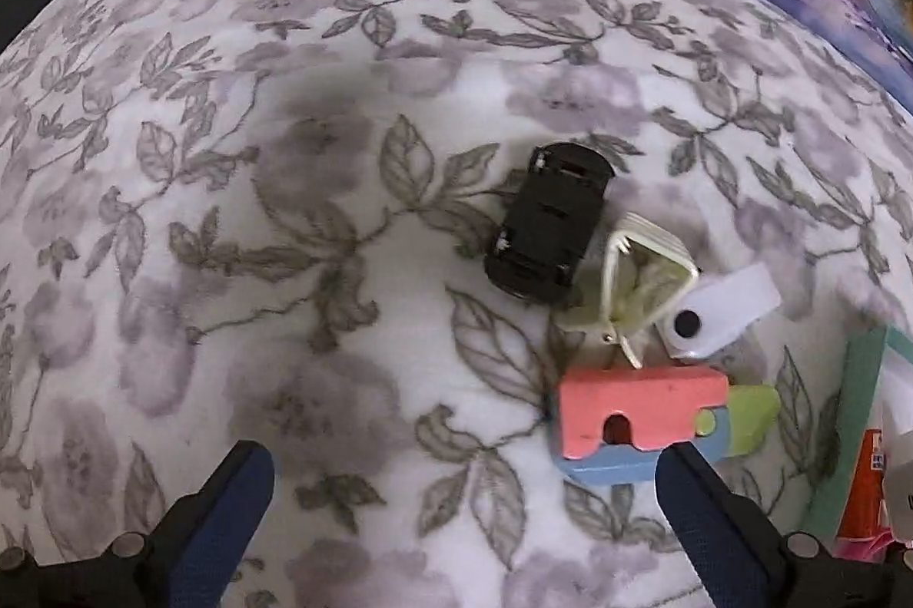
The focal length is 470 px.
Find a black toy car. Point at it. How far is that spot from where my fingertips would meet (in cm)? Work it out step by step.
Where the fingertips would meet: pixel (460, 436), depth ≈ 13.1 cm
Black toy car: pixel (542, 241), depth ≈ 16.8 cm
Ahead = object depth - fingertip depth = 16.8 - 13.1 = 3.7 cm
Right of the fingertips ≈ 2.9 cm
Down from the fingertips ≈ -6.1 cm
Distance = √(ahead² + right² + down²) = √(3.7² + 2.9² + (-6.1)²) = 7.7 cm
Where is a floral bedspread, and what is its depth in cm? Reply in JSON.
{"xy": [214, 209], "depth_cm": 19.8}
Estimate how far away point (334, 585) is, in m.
0.152
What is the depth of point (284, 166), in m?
0.205
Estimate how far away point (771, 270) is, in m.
0.195
